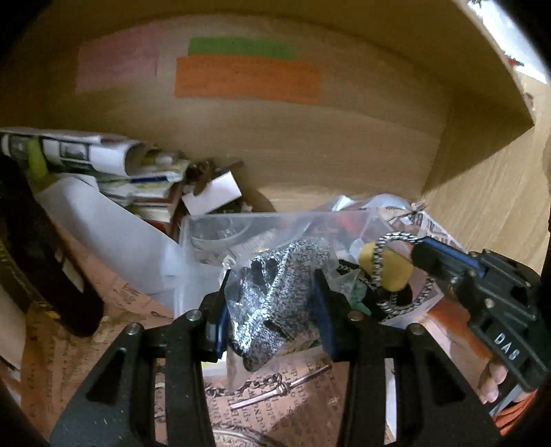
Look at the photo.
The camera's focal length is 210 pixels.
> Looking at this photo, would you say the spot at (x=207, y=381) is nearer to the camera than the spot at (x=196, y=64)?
yes
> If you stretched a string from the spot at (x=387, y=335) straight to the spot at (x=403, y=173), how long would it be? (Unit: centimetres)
roughly 41cm
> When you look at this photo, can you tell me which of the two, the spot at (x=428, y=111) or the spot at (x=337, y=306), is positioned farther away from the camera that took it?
the spot at (x=428, y=111)
